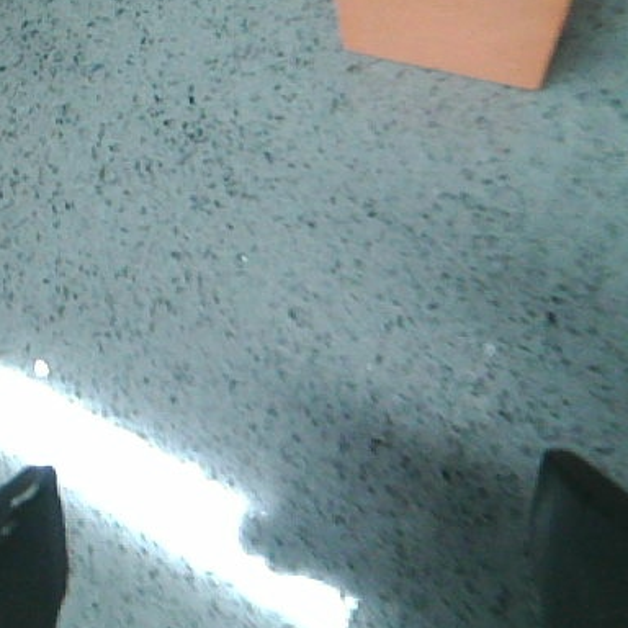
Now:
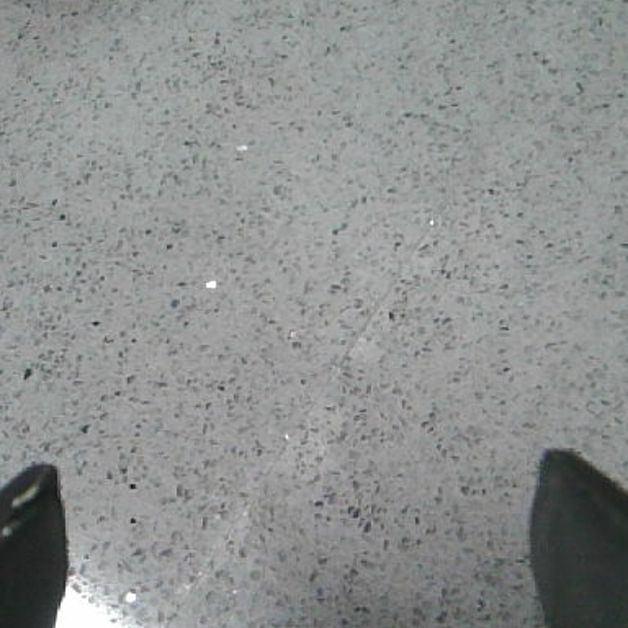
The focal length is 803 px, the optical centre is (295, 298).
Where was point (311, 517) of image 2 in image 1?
out of view
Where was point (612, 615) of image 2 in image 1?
on the gripper
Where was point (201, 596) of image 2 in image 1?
out of view
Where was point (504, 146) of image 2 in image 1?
[569, 234]
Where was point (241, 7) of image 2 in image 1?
[213, 43]
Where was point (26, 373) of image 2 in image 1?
hidden
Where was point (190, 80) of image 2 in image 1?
[165, 162]
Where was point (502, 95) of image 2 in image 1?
[562, 158]
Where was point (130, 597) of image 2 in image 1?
out of view
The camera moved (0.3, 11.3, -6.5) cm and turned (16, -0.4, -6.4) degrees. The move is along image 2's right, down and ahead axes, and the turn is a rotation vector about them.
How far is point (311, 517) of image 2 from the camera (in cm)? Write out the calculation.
Same point in image 1: out of view, so can't triangulate
Estimated depth ~ 24.7 cm
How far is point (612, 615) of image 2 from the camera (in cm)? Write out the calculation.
Same point in image 1: it moves with the camera, so can't triangulate
Estimated depth ~ 9.2 cm
